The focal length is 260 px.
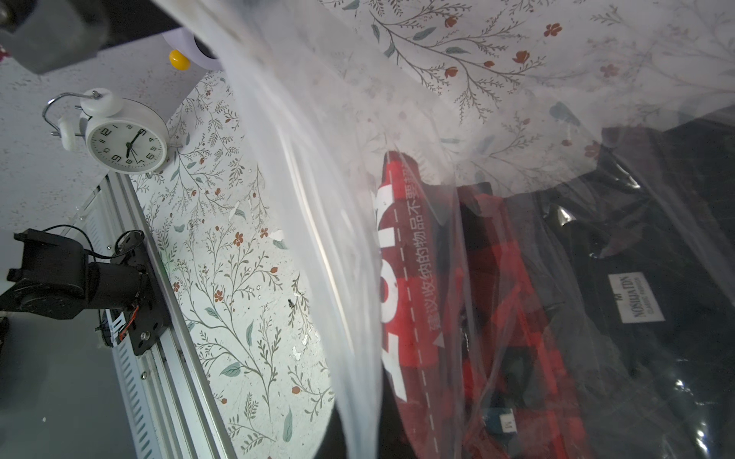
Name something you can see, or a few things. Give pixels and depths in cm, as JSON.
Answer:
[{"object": "white alarm clock", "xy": [126, 143], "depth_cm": 43.5}]

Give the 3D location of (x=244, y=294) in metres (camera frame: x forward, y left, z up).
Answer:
(0.346, 0.160, -0.086)

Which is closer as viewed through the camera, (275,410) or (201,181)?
(275,410)

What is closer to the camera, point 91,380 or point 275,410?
point 275,410

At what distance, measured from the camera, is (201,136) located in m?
0.47

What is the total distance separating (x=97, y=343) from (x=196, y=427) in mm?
270

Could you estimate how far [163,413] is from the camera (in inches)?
13.58

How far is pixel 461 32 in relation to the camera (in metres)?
0.33

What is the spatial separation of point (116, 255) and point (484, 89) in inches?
24.61

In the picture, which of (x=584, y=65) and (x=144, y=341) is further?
(x=144, y=341)

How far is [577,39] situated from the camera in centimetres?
27.1

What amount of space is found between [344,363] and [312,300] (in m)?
0.22

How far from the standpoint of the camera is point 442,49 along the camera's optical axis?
1.079ft

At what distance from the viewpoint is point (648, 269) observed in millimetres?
196

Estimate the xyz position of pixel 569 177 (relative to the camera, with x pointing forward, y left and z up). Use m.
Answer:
(0.239, -0.192, 0.042)

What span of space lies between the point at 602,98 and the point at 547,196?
106 millimetres

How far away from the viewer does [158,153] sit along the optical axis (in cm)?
46.9

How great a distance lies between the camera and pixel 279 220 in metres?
0.35
